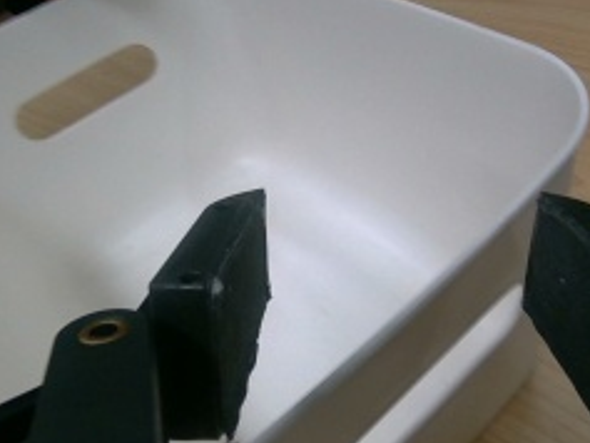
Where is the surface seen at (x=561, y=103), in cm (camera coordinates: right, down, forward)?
(9.2, -4.1, 17.7)

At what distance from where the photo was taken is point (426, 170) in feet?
0.850

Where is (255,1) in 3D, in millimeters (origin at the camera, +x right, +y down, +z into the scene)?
(-20, -117, 287)

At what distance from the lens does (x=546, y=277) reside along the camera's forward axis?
0.088 metres

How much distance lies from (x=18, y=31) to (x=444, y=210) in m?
0.224

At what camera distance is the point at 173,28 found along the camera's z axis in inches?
12.18

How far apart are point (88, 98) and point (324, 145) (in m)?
0.309

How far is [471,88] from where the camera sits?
8.46 inches

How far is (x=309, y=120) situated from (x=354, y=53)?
6.1 cm

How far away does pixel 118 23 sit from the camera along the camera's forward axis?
0.297m

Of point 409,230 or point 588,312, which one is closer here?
point 588,312

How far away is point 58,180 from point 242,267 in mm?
251

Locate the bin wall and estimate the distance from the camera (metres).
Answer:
(441, 322), 0.113 metres

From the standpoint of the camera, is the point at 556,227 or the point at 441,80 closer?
the point at 556,227

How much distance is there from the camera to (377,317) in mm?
263

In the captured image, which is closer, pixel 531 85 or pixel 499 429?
pixel 531 85

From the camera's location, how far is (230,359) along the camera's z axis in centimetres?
7.6

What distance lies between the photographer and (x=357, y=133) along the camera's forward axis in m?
0.285
